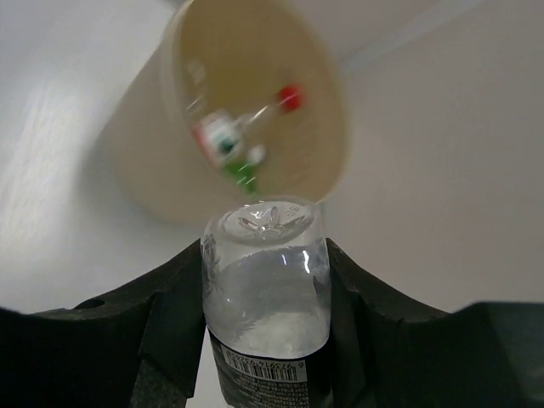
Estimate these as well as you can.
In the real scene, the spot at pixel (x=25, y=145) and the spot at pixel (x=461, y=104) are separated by 0.644m, point to point.
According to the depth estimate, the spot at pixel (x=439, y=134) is 0.584m from the camera.
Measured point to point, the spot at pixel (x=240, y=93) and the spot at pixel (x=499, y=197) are 0.406m apart.
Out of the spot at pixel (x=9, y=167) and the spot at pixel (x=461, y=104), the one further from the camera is the spot at pixel (x=461, y=104).
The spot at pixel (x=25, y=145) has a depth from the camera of 0.387m.
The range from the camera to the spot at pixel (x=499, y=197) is 0.484m.
